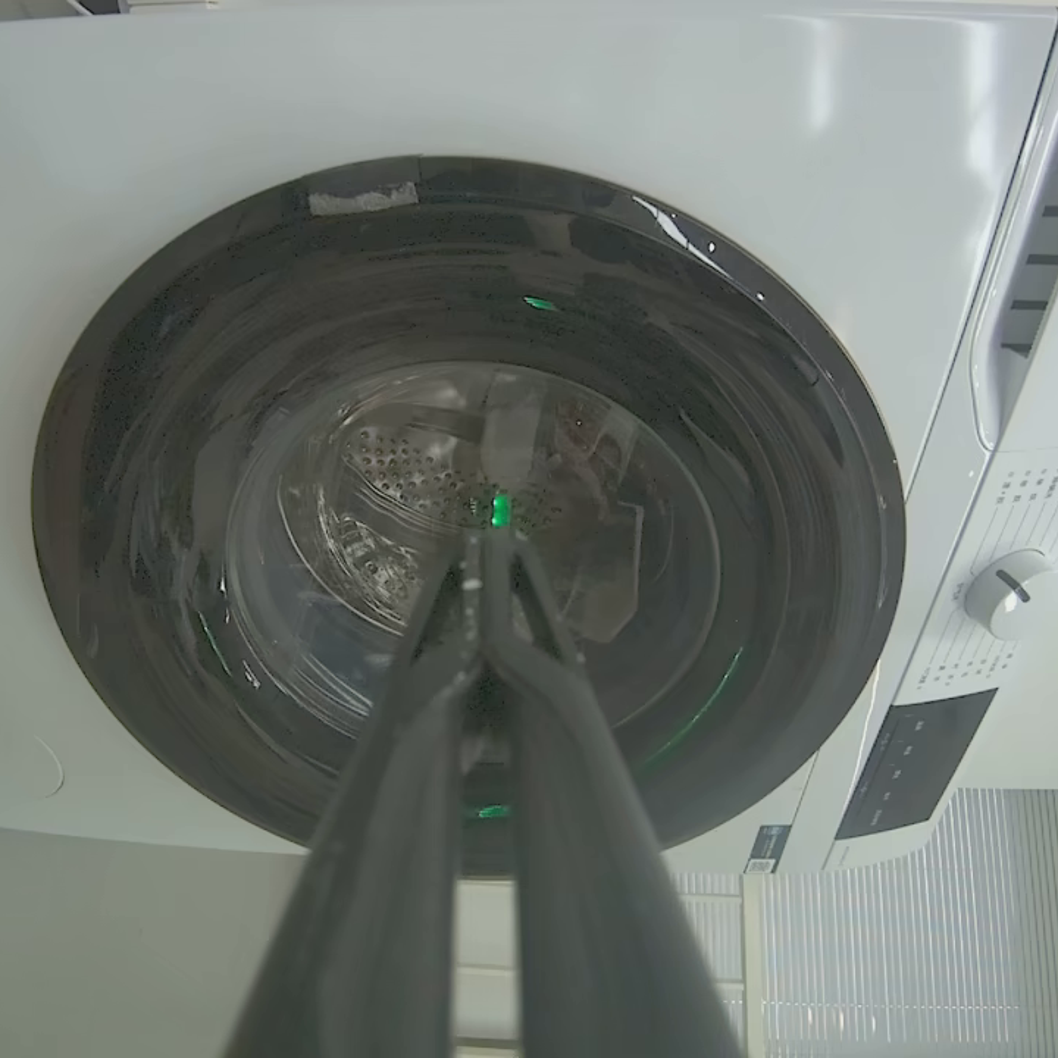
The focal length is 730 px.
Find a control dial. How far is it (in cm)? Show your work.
Location: (1016, 592)
Endpoints: (984, 625), (1048, 561)
Apparent size = sqrt((1048 - 984)^2 + (625 - 561)^2) = 91 px
Real size: about 5.6 cm
Depth = focal length * real size / apparent size = 730 * 5.6 / 91 = 44.9 cm
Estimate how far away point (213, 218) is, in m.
0.339
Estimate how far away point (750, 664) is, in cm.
45.4
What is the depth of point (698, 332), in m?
0.355
